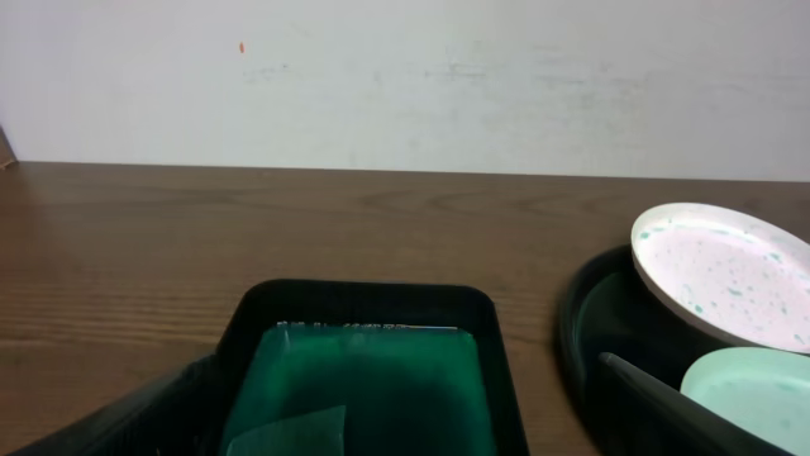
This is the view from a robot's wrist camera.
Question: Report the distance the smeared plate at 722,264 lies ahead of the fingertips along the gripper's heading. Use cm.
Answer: around 27.1 cm

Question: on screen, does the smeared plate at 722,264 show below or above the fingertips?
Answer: above

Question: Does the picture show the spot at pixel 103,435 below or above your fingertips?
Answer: below

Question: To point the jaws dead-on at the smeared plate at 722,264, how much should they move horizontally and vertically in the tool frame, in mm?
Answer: right: 306 mm, down: 132 mm

